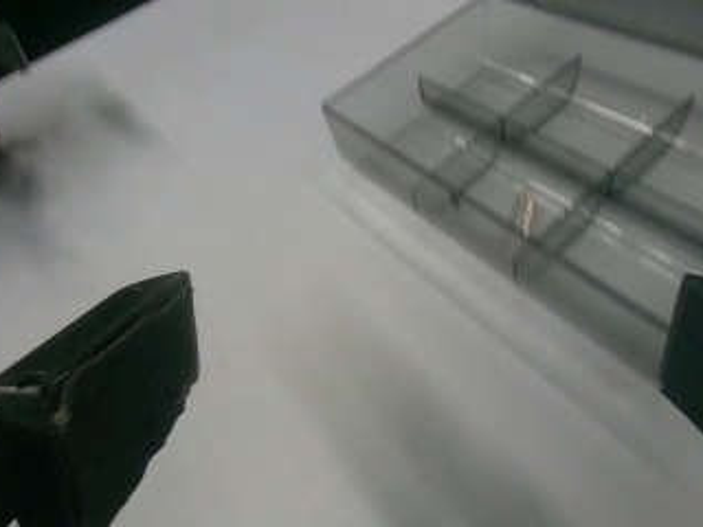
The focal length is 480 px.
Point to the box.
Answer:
(598, 165)

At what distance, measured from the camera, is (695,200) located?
0.20 m

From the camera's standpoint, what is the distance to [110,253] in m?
0.28

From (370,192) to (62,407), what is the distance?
21.2 centimetres

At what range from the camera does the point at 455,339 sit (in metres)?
0.20

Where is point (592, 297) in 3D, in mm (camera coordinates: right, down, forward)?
(80, 11, 154)

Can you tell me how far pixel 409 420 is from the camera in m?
0.18

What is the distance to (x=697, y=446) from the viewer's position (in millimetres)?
153

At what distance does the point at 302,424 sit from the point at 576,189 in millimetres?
164

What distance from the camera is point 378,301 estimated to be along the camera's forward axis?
217 mm

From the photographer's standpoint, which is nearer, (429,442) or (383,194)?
(429,442)

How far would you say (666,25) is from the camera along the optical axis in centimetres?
27.2

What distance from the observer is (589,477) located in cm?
15.7

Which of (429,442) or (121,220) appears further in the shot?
(121,220)

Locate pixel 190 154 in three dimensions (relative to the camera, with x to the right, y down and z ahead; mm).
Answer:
(-104, -70, 315)

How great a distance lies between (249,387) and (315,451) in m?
0.04

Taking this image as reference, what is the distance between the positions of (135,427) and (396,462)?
0.416ft

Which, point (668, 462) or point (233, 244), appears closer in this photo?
point (668, 462)
